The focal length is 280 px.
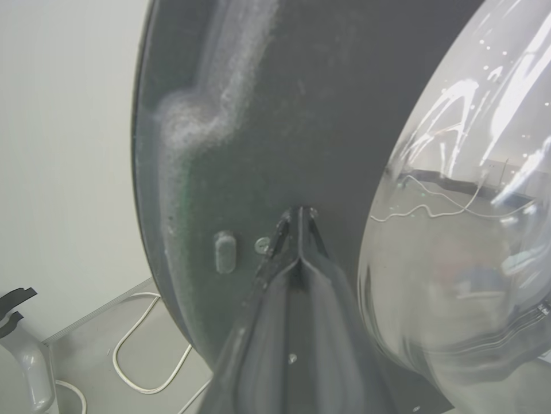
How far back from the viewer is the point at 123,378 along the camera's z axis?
75.9cm

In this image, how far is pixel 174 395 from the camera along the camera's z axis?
0.720 meters

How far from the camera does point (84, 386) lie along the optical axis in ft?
2.452

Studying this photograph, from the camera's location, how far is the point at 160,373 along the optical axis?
30.19 inches

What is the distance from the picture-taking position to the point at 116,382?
2.469ft

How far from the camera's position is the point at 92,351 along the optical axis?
0.823 m

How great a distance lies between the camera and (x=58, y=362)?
792mm

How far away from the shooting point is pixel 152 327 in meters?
0.868
